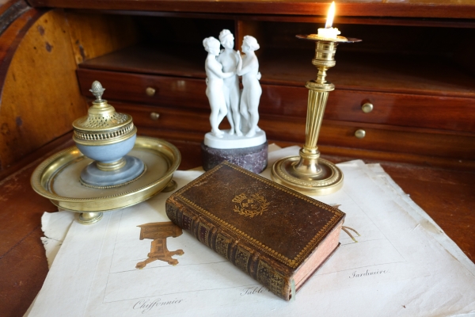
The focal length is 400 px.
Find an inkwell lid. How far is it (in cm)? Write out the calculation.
Location: (102, 123)
Opposite edges: (76, 119), (136, 131)
Span in pixels = √((136 − 76)² + (131 − 119)²) = 61 px
Physical span ≈ 8.4 cm
Distance from the camera = focal length × physical span ÷ span in pixels = 400 × 8.4 ÷ 61 = 55.1 cm
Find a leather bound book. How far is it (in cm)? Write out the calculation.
Location: (258, 225)
Opposite edges: (176, 192), (329, 255)
Span in pixels = √((329 − 176)² + (255 − 192)²) = 165 px
Physical span ≈ 20.4 cm
Distance from the camera = focal length × physical span ÷ span in pixels = 400 × 20.4 ÷ 165 = 49.5 cm
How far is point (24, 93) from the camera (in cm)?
66.4
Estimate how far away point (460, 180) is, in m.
0.654
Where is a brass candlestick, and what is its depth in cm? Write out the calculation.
Location: (309, 156)
Opposite edges: (305, 192), (326, 39)
Span in pixels = √((326 − 305)² + (192 − 39)²) = 154 px
Physical span ≈ 24.1 cm
Distance from the camera = focal length × physical span ÷ span in pixels = 400 × 24.1 ÷ 154 = 62.6 cm
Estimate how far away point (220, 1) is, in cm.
61.8
